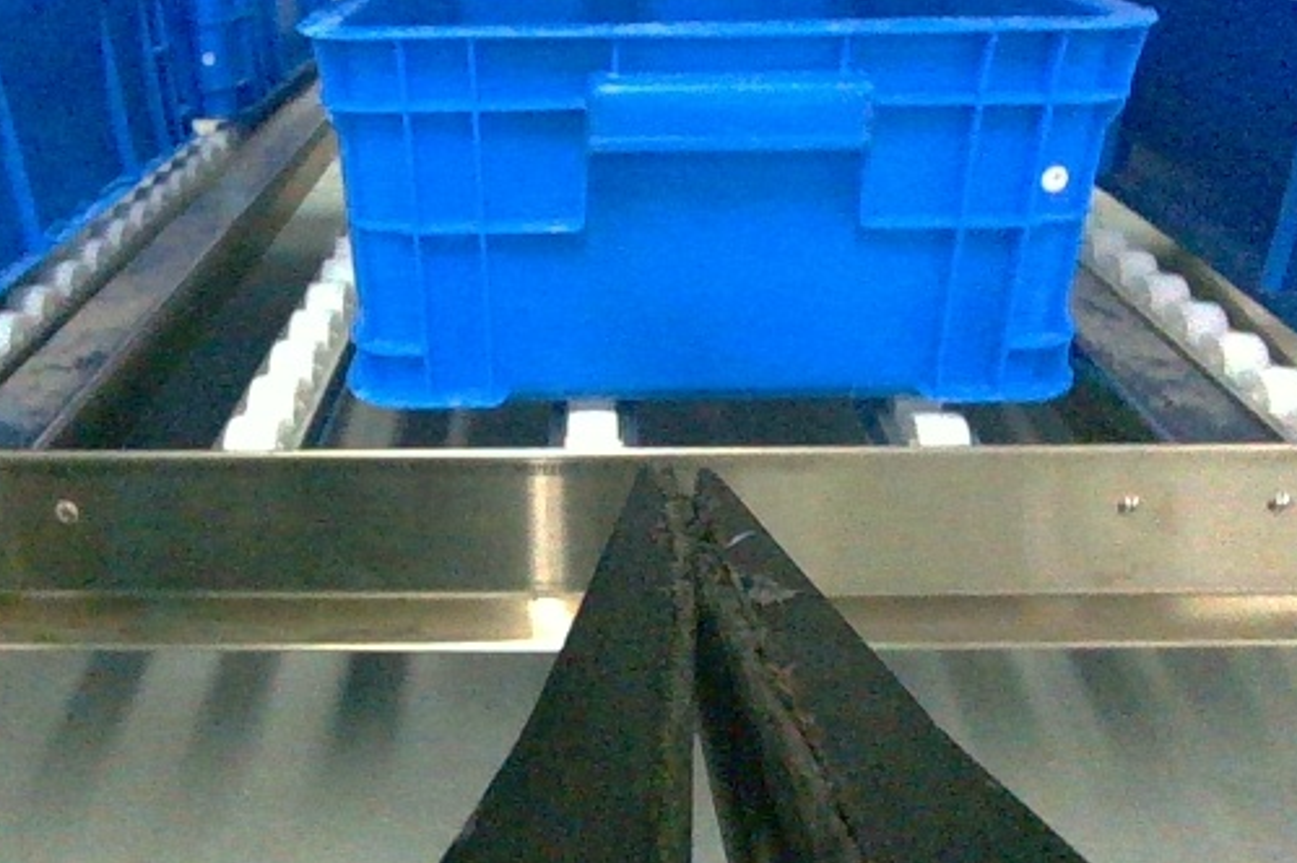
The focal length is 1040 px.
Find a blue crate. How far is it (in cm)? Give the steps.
Position in the image: (747, 154)
Endpoints: (343, 165), (1097, 155)
Size in the image = √((1097 − 343)² + (165 − 155)²) = 754 px
Actual size ≈ 29.0 cm
Depth = focal length × actual size ÷ size in the image = 1040 × 29.0 ÷ 754 = 40.0 cm
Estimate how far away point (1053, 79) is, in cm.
37.8
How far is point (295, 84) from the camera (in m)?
1.028
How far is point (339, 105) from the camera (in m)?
0.388
